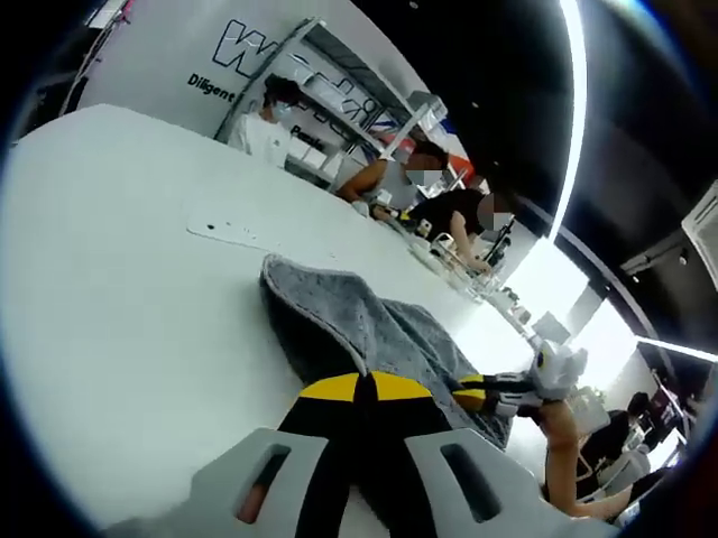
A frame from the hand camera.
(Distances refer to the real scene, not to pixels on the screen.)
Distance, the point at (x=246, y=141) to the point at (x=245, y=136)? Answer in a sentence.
That's roughly 36 mm.
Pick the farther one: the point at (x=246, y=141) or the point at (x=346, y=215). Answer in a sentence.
I think the point at (x=246, y=141).
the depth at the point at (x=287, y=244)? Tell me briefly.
About 319 mm from the camera.
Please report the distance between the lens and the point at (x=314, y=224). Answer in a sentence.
The camera is 475 mm from the point at (x=314, y=224).
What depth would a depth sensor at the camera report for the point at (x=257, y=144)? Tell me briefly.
Maybe 1125 mm.
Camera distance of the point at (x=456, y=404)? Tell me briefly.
Approximately 230 mm.
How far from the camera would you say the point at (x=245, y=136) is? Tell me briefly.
Around 1051 mm.
